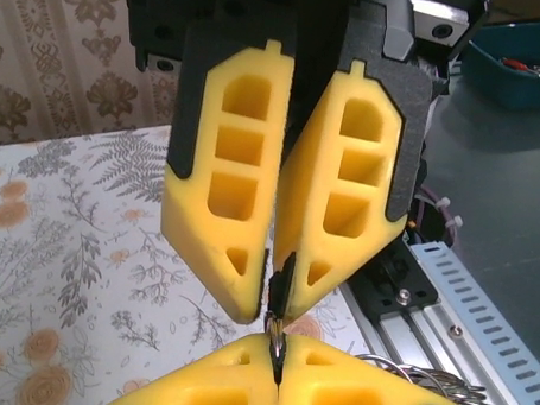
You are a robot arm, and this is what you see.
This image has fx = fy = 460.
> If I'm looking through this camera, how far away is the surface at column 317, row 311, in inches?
The surface at column 317, row 311 sits 16.2 in from the camera.
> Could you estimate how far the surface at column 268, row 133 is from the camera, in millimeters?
The z-distance from the camera to the surface at column 268, row 133 is 107 mm.
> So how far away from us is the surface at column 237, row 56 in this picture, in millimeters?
The surface at column 237, row 56 sits 107 mm from the camera.
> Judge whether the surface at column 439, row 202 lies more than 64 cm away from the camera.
no
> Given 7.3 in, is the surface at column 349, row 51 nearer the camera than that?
yes
